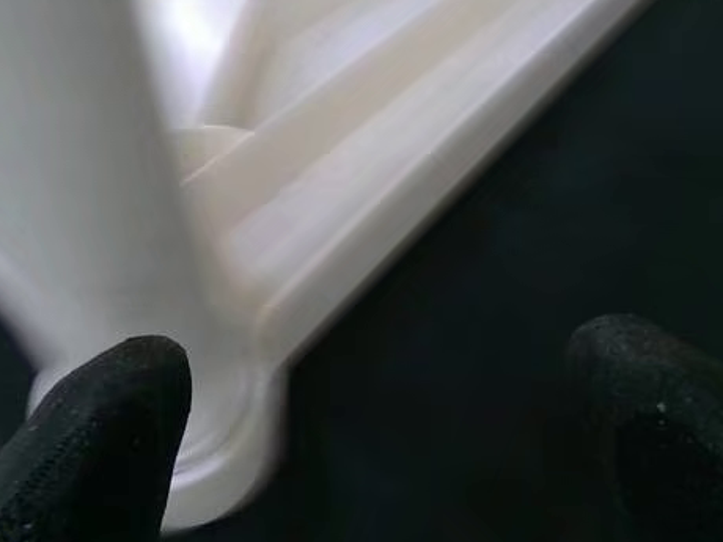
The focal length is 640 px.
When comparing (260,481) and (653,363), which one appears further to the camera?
(260,481)

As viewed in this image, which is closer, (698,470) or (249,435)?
(698,470)

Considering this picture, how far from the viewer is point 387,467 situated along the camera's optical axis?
174mm

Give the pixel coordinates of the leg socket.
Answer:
(222, 439)

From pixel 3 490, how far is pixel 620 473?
0.246ft

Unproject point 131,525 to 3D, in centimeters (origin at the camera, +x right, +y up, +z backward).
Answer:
(-2.7, -3.0, -7.4)

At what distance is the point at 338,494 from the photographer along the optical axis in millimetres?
169

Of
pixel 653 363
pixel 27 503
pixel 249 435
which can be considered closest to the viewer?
pixel 27 503

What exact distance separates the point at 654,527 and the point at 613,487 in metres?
0.01

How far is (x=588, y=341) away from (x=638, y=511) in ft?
0.08

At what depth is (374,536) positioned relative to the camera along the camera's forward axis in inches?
6.49

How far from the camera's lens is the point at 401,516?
0.552 ft

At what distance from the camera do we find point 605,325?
9.6 cm

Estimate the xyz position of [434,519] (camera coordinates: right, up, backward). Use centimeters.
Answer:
(1.9, -6.5, -16.8)

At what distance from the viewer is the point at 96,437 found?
67 millimetres

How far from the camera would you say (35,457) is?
0.06 m

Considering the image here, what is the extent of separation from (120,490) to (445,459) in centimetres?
11.9

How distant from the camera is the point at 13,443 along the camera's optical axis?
0.214ft
